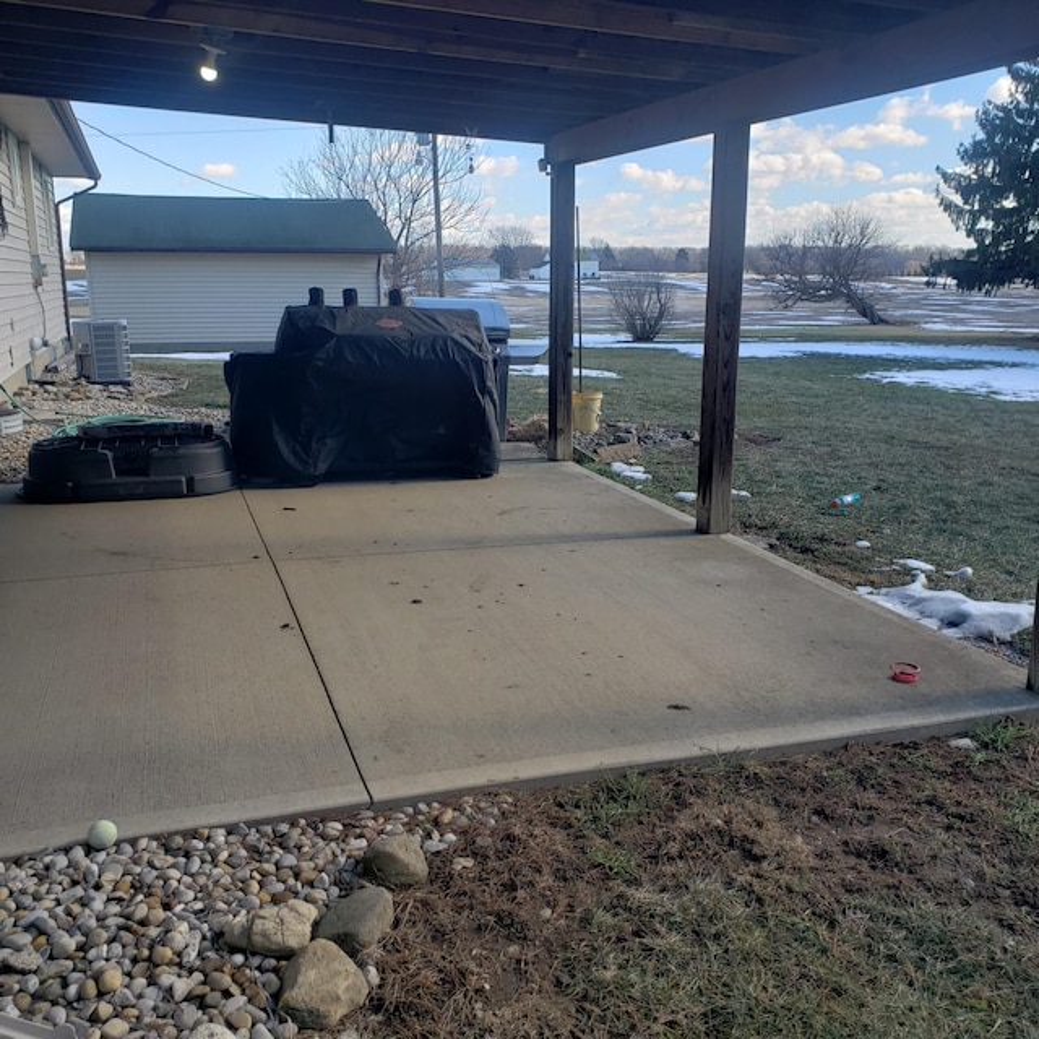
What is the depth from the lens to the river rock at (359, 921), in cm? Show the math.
Edges: (317, 924), (393, 924)
Actual size across the view ≈ 17.4 cm
Size in the image = 393 - 317 = 76 px
Focal length ≈ 990 px
Distance from the camera = focal length · actual size / size in the image = 990 · 17.4 / 76 = 226.7 cm
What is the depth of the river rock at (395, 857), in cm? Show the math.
Edges: (362, 861), (427, 861)
Actual size across the view ≈ 16.2 cm
Size in the image = 427 - 362 = 65 px
Distance from the camera = focal length · actual size / size in the image = 990 · 16.2 / 65 = 246.7 cm
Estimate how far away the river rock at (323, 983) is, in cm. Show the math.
Edges: (285, 1014), (347, 954)
Actual size across the view ≈ 18.0 cm
Size in the image = √((347 - 285)² + (1014 - 954)²) = 86 px
Distance from the camera = focal length · actual size / size in the image = 990 · 18.0 / 86 = 207.2 cm
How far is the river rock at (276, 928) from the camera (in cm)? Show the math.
Edges: (222, 937), (319, 915)
Actual size across the view ≈ 22.1 cm
Size in the image = √((319 - 222)² + (937 - 915)²) = 99 px
Distance from the camera = focal length · actual size / size in the image = 990 · 22.1 / 99 = 221.0 cm
